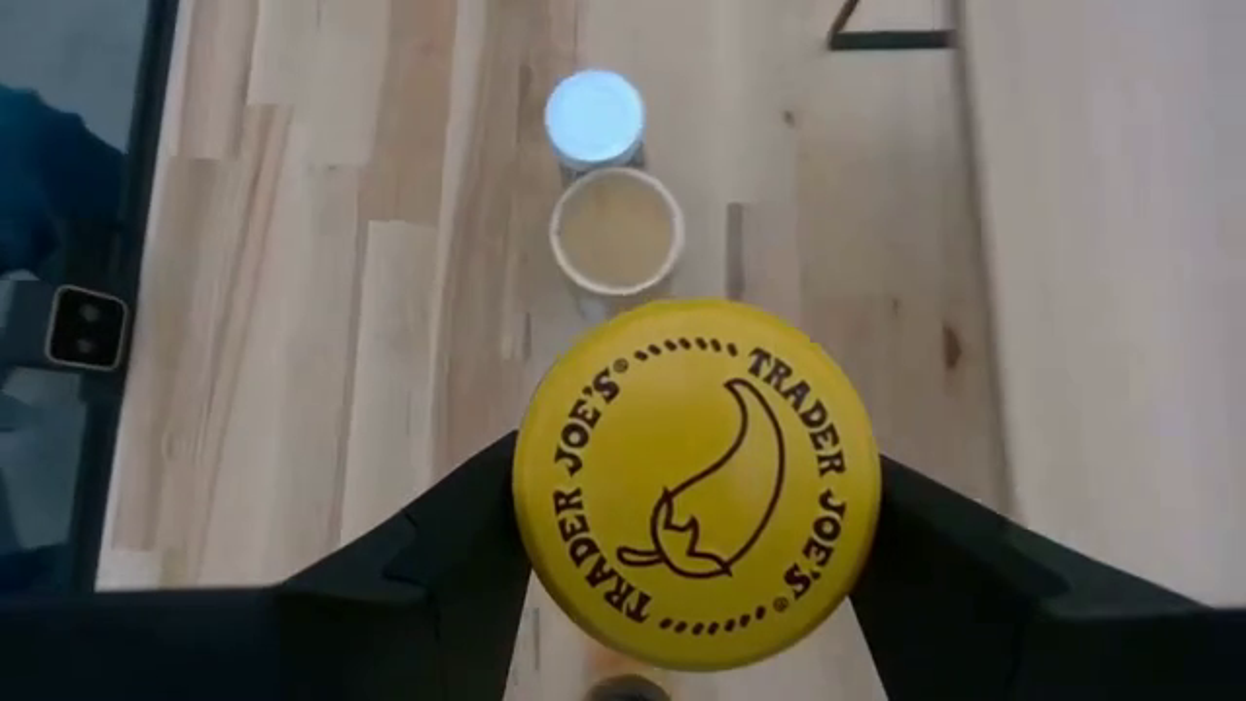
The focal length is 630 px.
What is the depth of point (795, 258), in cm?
38.6
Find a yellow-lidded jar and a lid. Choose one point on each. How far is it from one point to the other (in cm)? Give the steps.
Yellow-lidded jar: at (696, 483), depth: about 7.9 cm
Lid: at (536, 511), depth: about 8.1 cm
Gap across the image: about 2.1 cm
Depth gap = 8.1 - 7.9 = 0.2 cm
Distance = sqrt(gap across the image^2 + depth gap^2) = sqrt(2.1^2 + 0.2^2) = 2.1 cm
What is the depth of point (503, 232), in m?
0.390
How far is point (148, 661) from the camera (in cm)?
3.6
